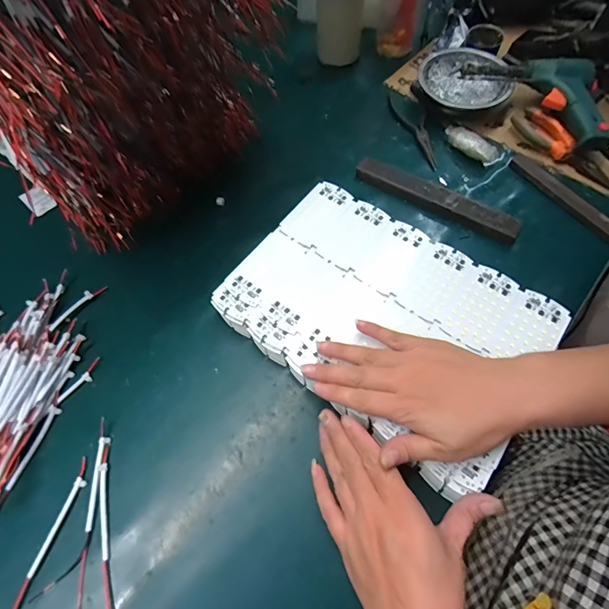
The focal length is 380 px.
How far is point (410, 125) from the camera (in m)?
0.53
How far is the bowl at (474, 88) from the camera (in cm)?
54.7
